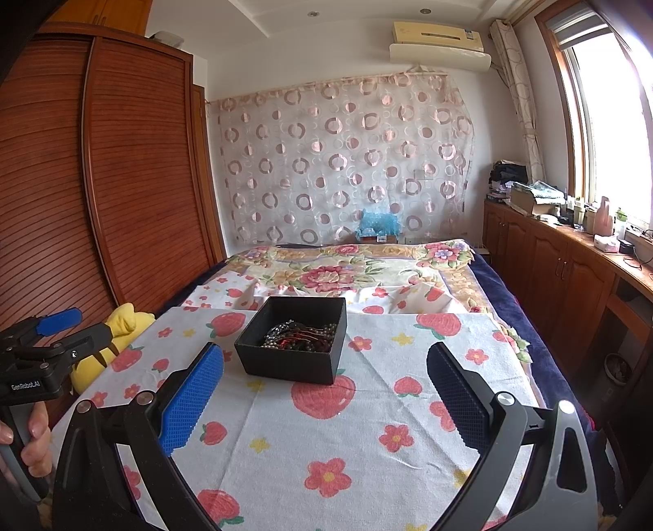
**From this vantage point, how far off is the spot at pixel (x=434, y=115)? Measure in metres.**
Its depth is about 1.634 metres.

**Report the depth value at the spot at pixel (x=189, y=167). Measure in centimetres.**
Looks like 117.5 centimetres.

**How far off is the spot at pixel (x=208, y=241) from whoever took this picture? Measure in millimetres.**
Roughly 1413 millimetres from the viewpoint.

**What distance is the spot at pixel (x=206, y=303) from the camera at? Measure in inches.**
The depth is 37.8 inches.

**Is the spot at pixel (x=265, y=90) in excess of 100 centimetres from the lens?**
yep

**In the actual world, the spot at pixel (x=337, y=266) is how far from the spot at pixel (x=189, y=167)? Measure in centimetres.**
Close to 102.1 centimetres.

